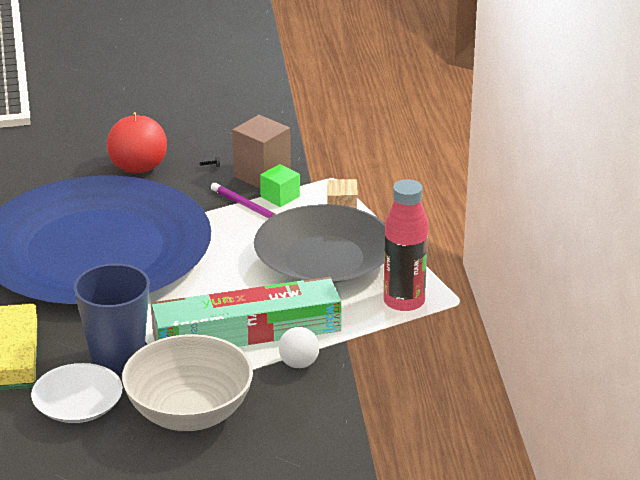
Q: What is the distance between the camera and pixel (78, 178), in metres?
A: 2.0 metres
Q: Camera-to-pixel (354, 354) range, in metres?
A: 2.8 metres
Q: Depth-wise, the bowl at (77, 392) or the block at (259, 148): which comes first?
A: the bowl
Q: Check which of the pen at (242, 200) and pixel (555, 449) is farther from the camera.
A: pixel (555, 449)
